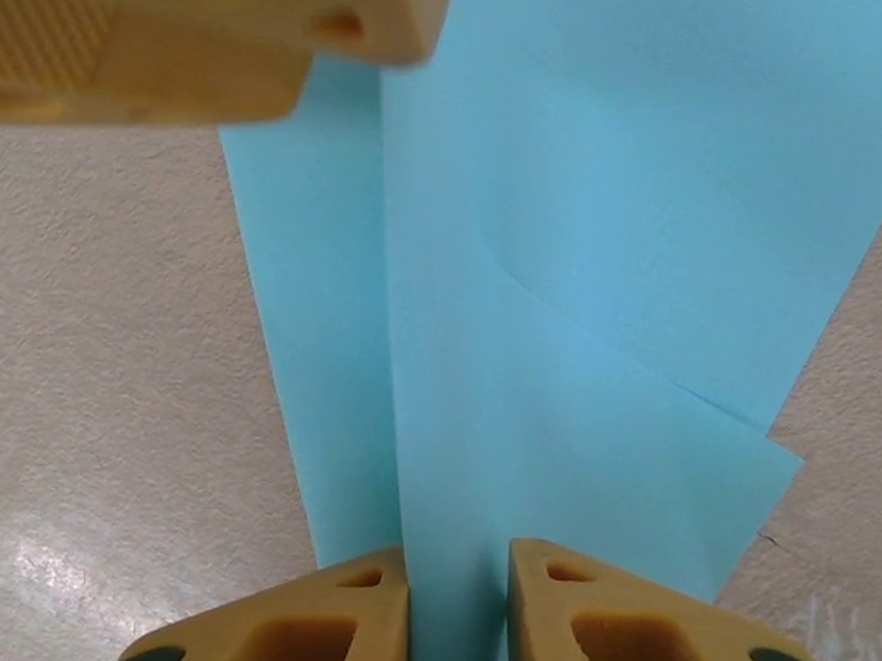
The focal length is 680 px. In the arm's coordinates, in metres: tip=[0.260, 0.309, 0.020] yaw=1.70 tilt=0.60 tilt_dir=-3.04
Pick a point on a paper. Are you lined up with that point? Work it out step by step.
Paper: at (603, 266)
Going straight down, the gripper lands at: (466, 573)
Offset right in the picture ≈ 0.022 m
Offset up in the picture ≈ 0.045 m
Picture right, in the arm's axes = (cos(yaw), sin(yaw)) = (cos(1.70), sin(1.70)) = (-0.129, 0.992)
Picture up, in the arm's axes = (-sin(yaw), cos(yaw)) = (-0.992, -0.129)
Move = offset right * picture right + offset up * picture up = 0.022 * (-0.129, 0.992) + 0.045 * (-0.992, -0.129) = (-0.047, 0.016) m
Target = tip + move = (0.260, 0.309) + (-0.047, 0.016) = (0.213, 0.325) m
Distance to move = sqrt((-0.047)^2 + 0.016^2) = 0.050 m
Lined up (within 0.02 m)? 0.050 >= 0.02, so no
